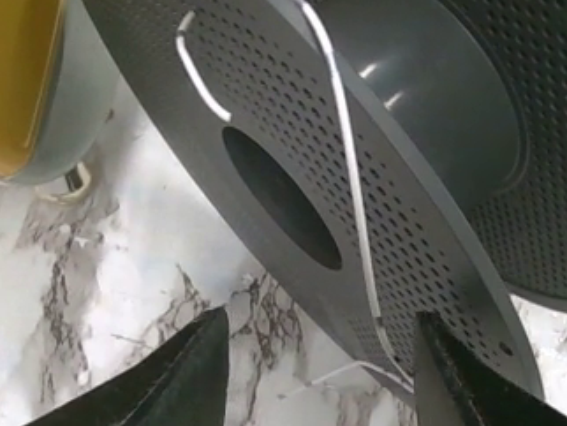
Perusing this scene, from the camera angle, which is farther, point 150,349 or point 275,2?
point 150,349

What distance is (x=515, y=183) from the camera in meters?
0.201

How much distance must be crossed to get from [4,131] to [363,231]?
0.371 feet

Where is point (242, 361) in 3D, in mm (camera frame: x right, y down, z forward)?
(-17, 64, 296)

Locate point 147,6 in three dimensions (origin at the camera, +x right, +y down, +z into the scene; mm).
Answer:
(-32, -50, 172)

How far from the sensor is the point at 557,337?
297 millimetres

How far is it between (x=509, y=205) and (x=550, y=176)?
0.078 ft

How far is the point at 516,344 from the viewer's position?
13.3 centimetres

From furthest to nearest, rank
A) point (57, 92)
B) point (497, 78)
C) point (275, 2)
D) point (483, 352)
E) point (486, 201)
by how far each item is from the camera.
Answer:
point (57, 92) > point (486, 201) > point (497, 78) > point (483, 352) > point (275, 2)

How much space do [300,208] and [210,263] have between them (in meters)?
0.105

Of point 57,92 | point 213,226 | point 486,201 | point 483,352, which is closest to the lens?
point 483,352

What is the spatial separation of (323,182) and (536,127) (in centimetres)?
6.5

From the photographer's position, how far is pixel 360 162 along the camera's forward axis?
13.5 centimetres

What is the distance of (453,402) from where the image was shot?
0.090m

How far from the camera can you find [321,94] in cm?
12.9

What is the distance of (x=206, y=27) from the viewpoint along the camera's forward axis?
15.2 centimetres

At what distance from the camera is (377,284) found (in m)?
0.173

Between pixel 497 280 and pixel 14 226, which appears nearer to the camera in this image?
pixel 497 280

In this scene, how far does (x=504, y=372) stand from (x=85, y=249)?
0.708 feet

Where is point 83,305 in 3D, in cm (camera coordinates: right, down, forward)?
(-8.5, 4.0, 30.5)

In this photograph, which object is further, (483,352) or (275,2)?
(483,352)

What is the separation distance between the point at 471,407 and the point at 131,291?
237 millimetres

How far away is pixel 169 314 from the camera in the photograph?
0.303 metres
